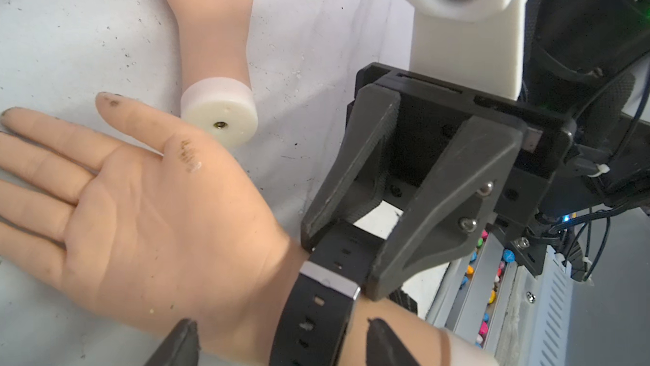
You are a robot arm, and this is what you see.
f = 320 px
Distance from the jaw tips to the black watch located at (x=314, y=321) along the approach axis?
0.011m
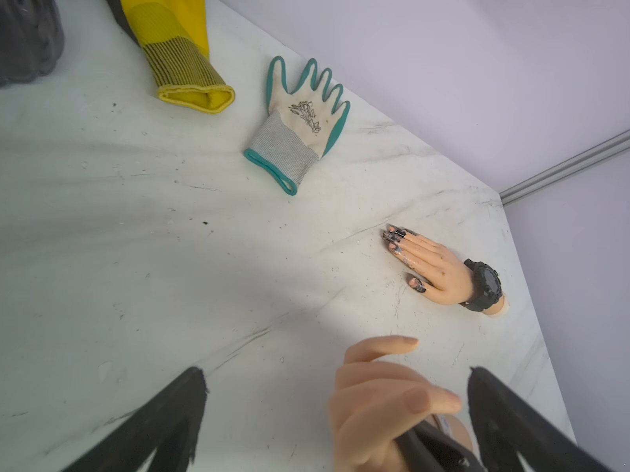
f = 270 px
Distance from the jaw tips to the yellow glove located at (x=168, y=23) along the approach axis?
0.249m
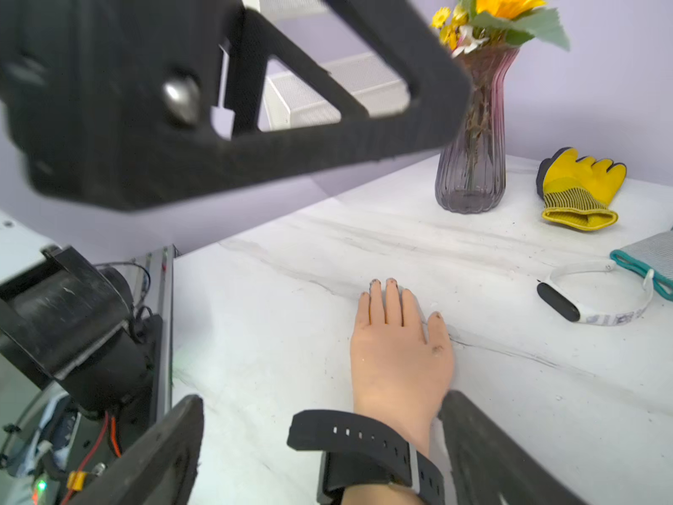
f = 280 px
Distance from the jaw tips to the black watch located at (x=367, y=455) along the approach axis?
0.020m
